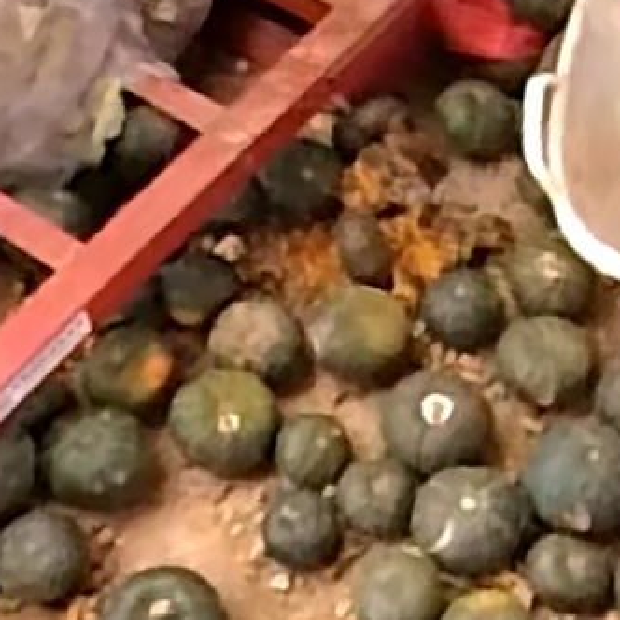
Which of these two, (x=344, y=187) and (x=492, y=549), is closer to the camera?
(x=492, y=549)

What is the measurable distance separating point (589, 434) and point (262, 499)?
1.062 ft

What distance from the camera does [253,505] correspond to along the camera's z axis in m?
1.36

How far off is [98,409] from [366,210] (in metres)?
0.36

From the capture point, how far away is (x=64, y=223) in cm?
144.4

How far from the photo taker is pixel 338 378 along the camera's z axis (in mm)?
1413

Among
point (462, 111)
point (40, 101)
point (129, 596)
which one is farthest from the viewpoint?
point (462, 111)

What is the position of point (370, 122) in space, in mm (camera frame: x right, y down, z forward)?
(65, -199, 1505)

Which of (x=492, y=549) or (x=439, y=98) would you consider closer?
(x=492, y=549)

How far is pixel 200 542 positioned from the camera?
1.35m

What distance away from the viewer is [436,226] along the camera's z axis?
4.962ft

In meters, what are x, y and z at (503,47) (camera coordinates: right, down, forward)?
(0.215, -0.290, 1.574)

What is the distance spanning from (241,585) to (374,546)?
5.28 inches

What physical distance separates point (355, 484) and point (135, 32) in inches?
22.16

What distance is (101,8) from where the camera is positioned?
149.7 centimetres

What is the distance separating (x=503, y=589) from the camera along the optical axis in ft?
4.15

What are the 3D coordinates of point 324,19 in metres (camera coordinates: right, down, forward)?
(0.015, -0.305, 1.501)

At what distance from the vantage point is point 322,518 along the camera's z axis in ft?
4.33

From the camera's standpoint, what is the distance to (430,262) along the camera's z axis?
4.895 ft

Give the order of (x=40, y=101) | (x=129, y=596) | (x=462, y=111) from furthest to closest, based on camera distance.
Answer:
(x=462, y=111) > (x=40, y=101) > (x=129, y=596)

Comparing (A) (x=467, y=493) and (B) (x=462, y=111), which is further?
(B) (x=462, y=111)

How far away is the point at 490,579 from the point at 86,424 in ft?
1.36

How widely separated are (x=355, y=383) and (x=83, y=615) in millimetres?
357
